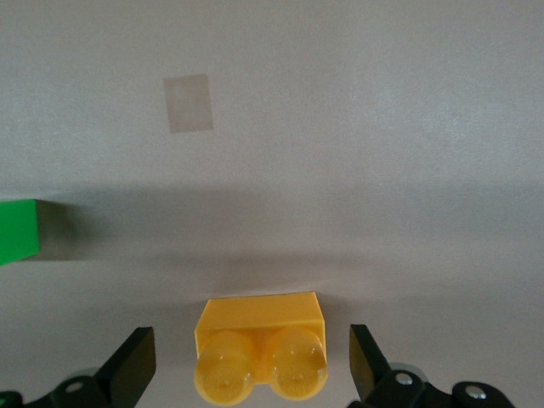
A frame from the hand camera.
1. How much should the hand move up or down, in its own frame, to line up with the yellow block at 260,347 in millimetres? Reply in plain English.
In the end effector's frame, the yellow block at 260,347's up/down displacement from the approach line is 4 mm down.
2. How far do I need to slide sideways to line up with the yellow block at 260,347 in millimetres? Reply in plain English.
The TCP must translate sideways to align with the yellow block at 260,347, by 4 mm to the right.
